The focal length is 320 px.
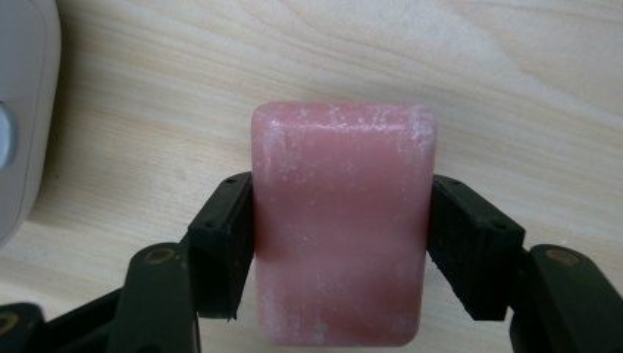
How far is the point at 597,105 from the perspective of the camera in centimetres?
11.6

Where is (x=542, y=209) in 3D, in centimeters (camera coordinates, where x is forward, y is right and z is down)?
(12.4, 9.1, 1.3)

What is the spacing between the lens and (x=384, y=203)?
0.266 ft

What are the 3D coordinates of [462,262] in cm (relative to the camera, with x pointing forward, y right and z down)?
(7.6, 3.6, 2.1)

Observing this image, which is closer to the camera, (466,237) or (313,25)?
(466,237)

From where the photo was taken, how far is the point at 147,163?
13.7 cm

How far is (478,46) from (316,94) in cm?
6.2

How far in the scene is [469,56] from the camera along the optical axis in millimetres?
118

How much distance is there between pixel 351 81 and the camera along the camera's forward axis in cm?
12.3

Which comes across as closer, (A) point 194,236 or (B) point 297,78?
(A) point 194,236

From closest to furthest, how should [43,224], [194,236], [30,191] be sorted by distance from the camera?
1. [194,236]
2. [30,191]
3. [43,224]

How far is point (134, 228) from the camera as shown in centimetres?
14.2

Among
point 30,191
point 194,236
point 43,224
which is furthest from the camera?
point 43,224

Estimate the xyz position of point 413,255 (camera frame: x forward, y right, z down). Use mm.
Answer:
(84, 27, 21)

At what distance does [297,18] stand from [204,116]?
5.3cm

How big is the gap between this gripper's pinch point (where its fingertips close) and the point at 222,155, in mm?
52

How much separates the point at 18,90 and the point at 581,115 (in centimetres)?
18.9

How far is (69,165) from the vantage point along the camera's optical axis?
5.51 inches

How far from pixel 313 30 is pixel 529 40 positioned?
79mm

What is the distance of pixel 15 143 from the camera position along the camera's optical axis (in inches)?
3.54

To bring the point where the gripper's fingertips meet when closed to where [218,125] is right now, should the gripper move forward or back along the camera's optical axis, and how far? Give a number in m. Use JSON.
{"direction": "forward", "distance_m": 0.018}

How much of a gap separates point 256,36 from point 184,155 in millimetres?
57

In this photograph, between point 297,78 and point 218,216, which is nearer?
point 218,216

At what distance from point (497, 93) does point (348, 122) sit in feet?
0.248

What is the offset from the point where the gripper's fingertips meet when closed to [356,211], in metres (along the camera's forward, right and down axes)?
(-0.031, 0.003, 0.002)

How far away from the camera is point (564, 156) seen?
0.394ft

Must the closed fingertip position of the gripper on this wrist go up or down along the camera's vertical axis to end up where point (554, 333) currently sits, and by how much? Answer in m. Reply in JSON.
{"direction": "down", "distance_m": 0.019}
